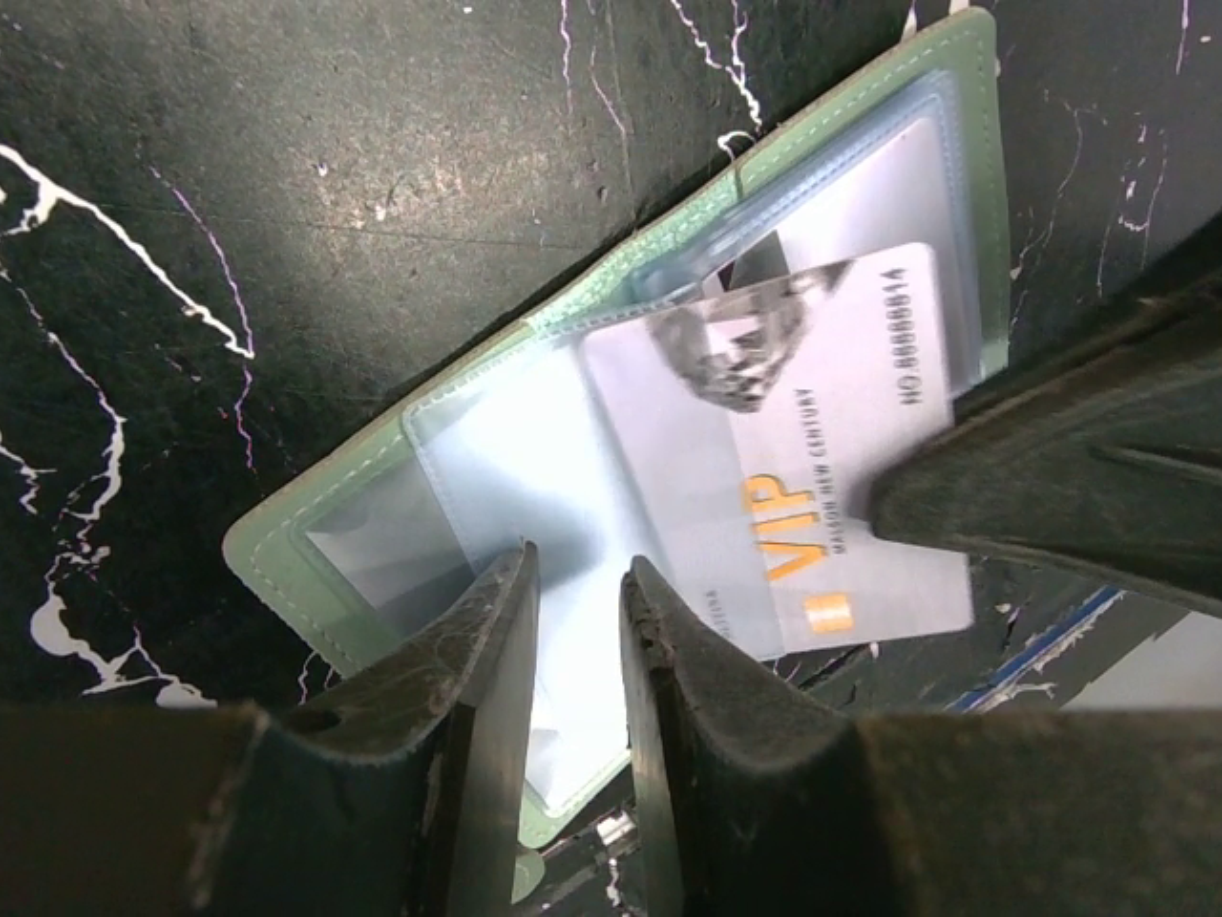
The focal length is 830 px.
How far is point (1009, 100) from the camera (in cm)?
17.0
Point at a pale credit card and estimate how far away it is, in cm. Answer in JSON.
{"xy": [770, 386], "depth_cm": 13.5}
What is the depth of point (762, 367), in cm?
13.3
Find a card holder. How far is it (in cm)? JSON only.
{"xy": [359, 514], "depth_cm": 13.0}
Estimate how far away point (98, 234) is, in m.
0.097
